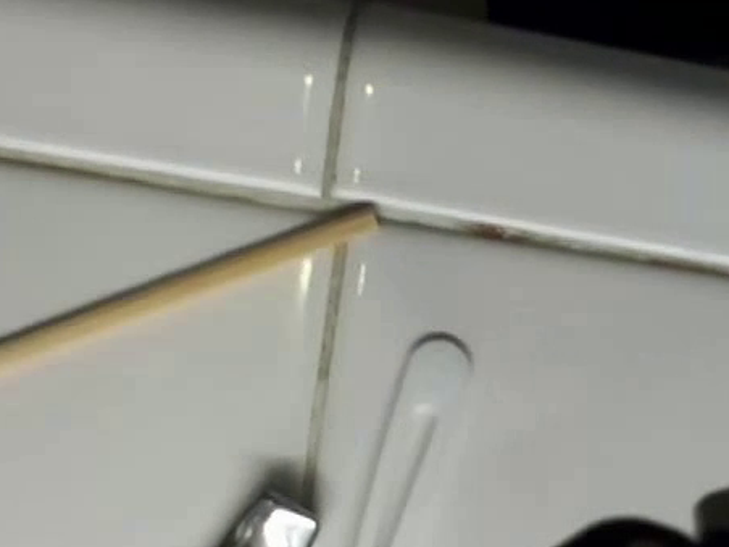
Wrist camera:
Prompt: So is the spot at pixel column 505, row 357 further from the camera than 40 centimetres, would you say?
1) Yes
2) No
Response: 2

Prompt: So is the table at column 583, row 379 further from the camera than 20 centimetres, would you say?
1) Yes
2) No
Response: 1

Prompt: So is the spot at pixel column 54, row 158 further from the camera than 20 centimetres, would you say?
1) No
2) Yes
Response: 2

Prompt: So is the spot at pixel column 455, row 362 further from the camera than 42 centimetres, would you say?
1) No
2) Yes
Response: 1

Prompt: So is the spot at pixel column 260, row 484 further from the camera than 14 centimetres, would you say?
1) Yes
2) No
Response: 1

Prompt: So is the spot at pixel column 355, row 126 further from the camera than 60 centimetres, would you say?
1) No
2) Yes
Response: 1

